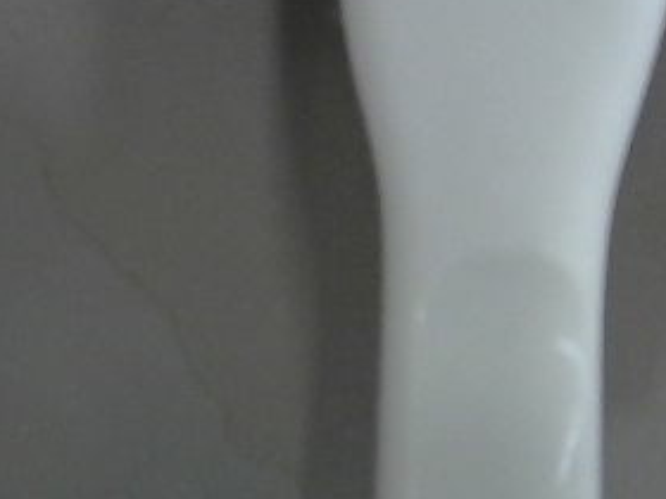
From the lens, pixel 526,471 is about 5 in away.
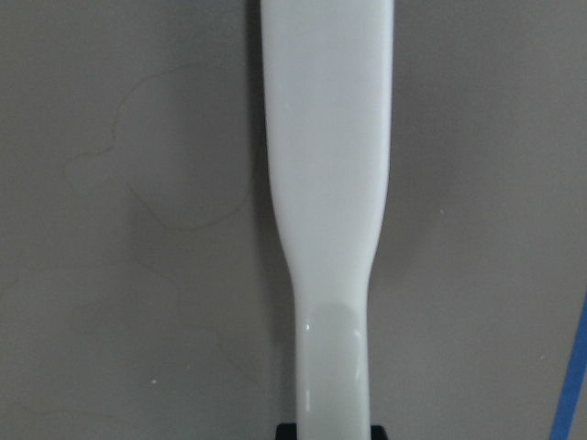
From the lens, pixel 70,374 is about 8 in away.
